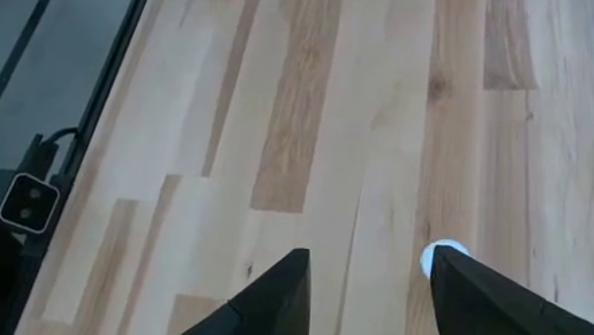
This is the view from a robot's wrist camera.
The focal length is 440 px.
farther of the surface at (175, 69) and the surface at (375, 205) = The surface at (175, 69)
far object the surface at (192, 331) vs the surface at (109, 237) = The surface at (109, 237)
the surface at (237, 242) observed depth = 347 millimetres
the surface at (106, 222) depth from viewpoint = 395 millimetres
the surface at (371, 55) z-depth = 388 millimetres
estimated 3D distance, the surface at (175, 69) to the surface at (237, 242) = 205 millimetres
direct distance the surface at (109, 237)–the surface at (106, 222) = 15 millimetres
